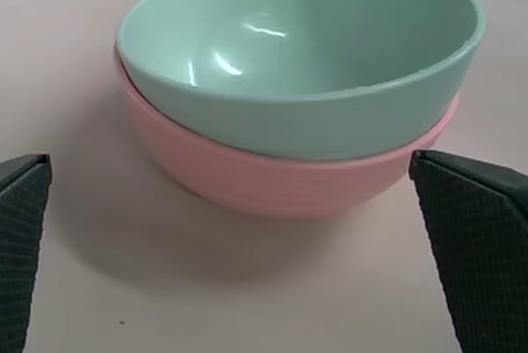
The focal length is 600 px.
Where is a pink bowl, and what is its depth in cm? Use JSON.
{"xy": [245, 182], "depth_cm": 20.0}
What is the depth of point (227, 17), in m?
0.278
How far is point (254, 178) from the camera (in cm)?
19.6
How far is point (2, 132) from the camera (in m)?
0.267
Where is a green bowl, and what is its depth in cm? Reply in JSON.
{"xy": [323, 56], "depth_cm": 27.5}
